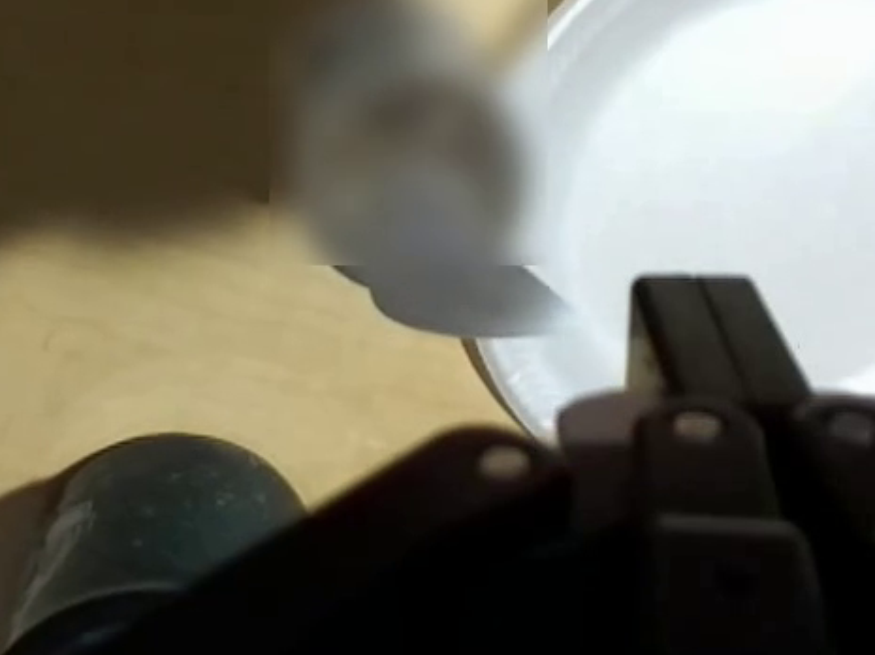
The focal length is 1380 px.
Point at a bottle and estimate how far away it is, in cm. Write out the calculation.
Position in the image: (409, 145)
Edges: (290, 196), (524, 145)
Size in pixels = √((524 − 290)² + (196 − 145)²) = 239 px
Real size ≈ 5.7 cm
Distance from the camera = focal length × real size ÷ size in pixels = 1380 × 5.7 ÷ 239 = 32.9 cm
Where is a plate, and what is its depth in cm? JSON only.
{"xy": [823, 157], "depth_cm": 44.4}
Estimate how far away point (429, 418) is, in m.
0.467
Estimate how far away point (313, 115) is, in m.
0.338
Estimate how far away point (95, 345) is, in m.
0.441
